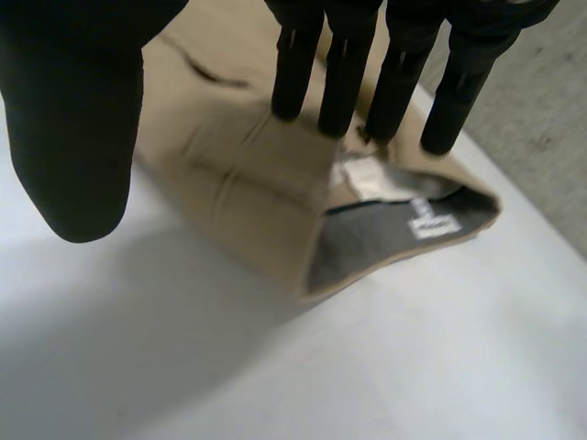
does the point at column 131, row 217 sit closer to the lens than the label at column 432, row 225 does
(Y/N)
Y
